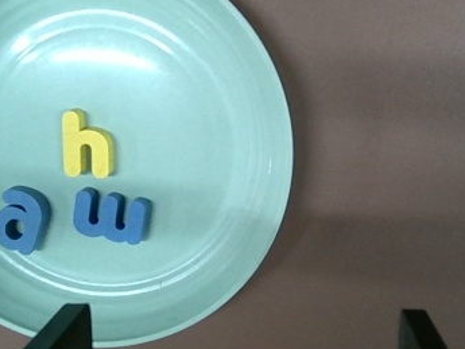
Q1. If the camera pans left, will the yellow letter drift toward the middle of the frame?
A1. Yes.

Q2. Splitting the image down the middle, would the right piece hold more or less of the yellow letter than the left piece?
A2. Less.

